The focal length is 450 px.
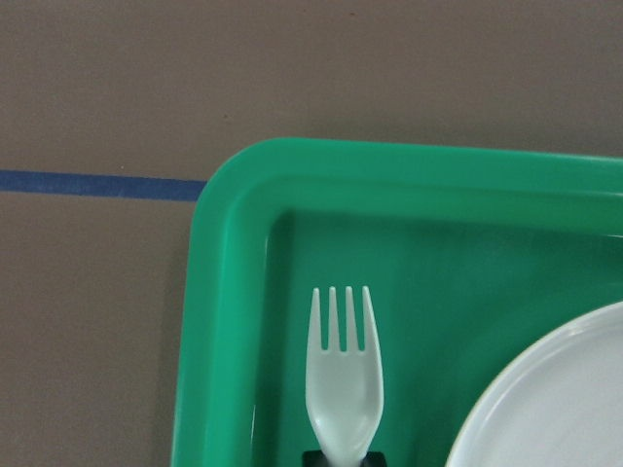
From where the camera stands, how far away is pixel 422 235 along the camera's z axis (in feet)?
0.625

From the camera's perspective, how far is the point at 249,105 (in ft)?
0.659

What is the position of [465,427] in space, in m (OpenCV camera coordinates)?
(0.056, 0.069, 0.162)

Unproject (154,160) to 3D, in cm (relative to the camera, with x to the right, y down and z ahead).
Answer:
(-7.1, -3.4, 20.4)

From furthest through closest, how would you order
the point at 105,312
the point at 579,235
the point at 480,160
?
1. the point at 105,312
2. the point at 579,235
3. the point at 480,160

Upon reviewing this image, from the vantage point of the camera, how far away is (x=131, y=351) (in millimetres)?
203

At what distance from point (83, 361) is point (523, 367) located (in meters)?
0.186

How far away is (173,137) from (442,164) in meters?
0.119

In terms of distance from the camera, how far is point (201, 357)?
16.6 centimetres

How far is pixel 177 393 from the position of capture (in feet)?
0.549

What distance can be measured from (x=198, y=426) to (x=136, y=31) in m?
0.173

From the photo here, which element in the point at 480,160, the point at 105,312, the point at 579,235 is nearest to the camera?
the point at 480,160

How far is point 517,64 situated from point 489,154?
0.060 metres

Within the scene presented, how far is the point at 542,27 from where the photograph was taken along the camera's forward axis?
190 mm

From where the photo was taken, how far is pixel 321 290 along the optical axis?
0.193 meters

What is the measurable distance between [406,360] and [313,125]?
0.108m

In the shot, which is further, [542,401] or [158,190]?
[158,190]

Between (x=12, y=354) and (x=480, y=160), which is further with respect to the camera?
(x=12, y=354)

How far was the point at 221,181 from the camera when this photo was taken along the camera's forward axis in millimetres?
168

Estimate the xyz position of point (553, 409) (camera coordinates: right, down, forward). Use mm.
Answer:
(95, 68, 177)

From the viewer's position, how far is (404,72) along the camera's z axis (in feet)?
0.639

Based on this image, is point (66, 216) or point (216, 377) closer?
point (216, 377)
